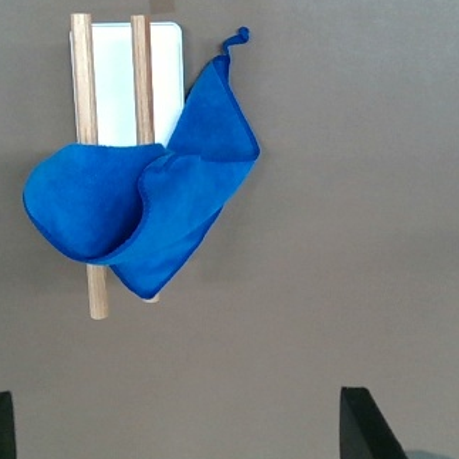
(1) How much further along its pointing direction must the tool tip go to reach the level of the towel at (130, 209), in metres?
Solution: Around 0.272 metres forward.
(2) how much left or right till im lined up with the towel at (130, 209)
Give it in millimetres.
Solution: My estimate is 57 millimetres to the left.
